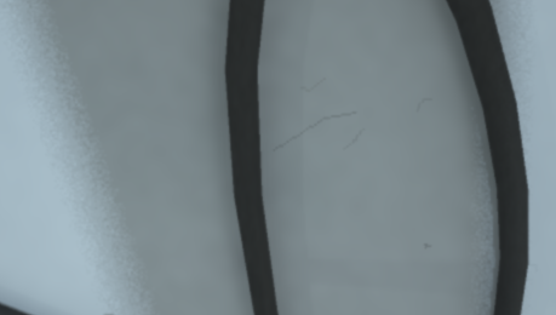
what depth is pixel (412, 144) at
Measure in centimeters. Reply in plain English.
From where the picture was taken, pixel (412, 144) is about 12.3 cm away.
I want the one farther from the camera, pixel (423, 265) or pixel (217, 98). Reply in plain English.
Of pixel (423, 265) and pixel (217, 98), the one sitting further away is pixel (423, 265).
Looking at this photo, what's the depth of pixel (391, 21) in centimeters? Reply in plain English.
Along the camera's viewing axis, pixel (391, 21) is 10.8 cm out.
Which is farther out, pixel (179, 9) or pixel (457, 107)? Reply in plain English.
When pixel (179, 9) and pixel (457, 107) are compared by camera distance, the farther is pixel (457, 107).
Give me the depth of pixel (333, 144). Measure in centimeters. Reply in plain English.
The distance between the lens and pixel (333, 144) is 11.9 cm.
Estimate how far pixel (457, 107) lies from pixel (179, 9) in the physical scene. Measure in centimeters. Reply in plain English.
A straight line from pixel (179, 9) to pixel (457, 107) would be 6.5 cm long.
